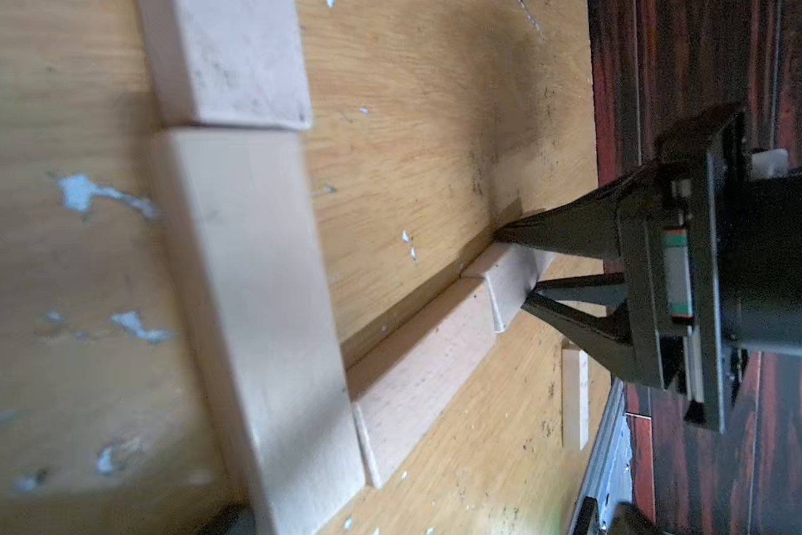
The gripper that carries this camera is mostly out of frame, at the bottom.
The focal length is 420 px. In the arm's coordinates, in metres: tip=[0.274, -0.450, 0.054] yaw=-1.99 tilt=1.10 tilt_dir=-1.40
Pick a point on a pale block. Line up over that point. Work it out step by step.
Pale block: pixel (231, 180)
Going straight down, the gripper lands at: (337, 497)
Gap right in the picture ≈ -0.033 m
Gap up in the picture ≈ 0.070 m
Picture right, in the arm's axes = (cos(yaw), sin(yaw)) = (cos(-1.99), sin(-1.99)) = (-0.407, -0.913)
Picture up, in the arm's axes = (-sin(yaw), cos(yaw)) = (0.913, -0.407)
Move = gap right × picture right + gap up × picture up = -0.033 × (-0.407, -0.913) + 0.070 × (0.913, -0.407) = (0.077, 0.002) m
Target = tip + move = (0.274, -0.450) + (0.077, 0.002) = (0.351, -0.448) m
Distance to move = √(0.077² + 0.002²) = 0.077 m
Lined up before the move (within 0.02 m)? 0.077 ≥ 0.02, so no
